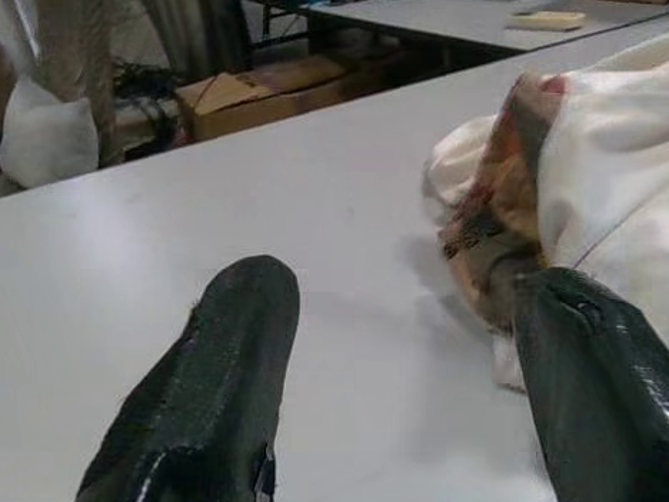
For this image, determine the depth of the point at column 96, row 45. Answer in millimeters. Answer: Approximately 1233 mm.
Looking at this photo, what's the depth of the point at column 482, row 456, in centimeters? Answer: Its depth is about 26 cm.
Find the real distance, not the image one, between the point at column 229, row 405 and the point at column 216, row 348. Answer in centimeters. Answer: About 1 cm.
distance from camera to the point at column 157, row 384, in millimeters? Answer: Estimated at 68 mm.
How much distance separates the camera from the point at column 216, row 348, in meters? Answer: Maybe 0.07 m.
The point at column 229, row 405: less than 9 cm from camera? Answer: yes
